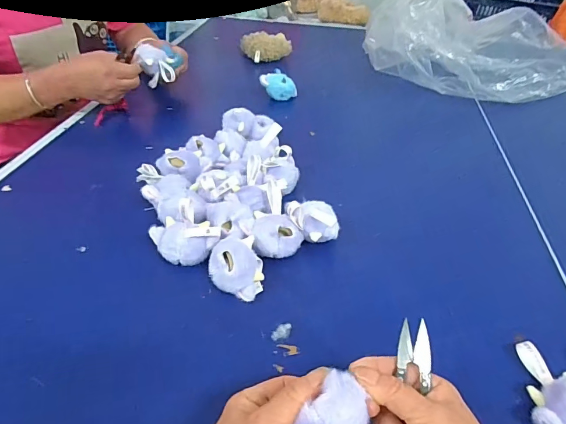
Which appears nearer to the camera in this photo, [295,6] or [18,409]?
[18,409]

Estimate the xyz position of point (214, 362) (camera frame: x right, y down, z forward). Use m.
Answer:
(-0.063, 0.138, 0.363)

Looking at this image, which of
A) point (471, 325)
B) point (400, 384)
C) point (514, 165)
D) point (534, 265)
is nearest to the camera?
point (400, 384)

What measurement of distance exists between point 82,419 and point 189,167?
31.6 cm

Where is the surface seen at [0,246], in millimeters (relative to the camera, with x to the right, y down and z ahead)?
(-333, 40, 465)

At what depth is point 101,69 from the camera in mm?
632

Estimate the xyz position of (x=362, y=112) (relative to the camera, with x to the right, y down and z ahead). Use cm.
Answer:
(16.4, -20.5, 81.3)

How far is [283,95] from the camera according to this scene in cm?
78.8

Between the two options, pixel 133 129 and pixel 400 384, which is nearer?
pixel 400 384

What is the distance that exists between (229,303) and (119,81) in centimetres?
43.7

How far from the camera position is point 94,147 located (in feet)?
2.057

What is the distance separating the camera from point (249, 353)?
1.215 ft

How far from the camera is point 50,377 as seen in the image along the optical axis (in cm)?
35.4

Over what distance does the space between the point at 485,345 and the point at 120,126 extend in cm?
63.9

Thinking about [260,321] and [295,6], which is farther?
[295,6]

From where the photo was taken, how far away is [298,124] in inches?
28.52

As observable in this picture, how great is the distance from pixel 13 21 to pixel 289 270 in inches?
27.40

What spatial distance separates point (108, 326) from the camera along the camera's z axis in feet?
1.278

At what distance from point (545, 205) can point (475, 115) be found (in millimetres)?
298

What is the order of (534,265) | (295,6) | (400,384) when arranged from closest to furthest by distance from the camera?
(400,384)
(534,265)
(295,6)

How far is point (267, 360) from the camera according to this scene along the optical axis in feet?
1.201

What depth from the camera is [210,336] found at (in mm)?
383

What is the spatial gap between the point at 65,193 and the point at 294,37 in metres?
0.794
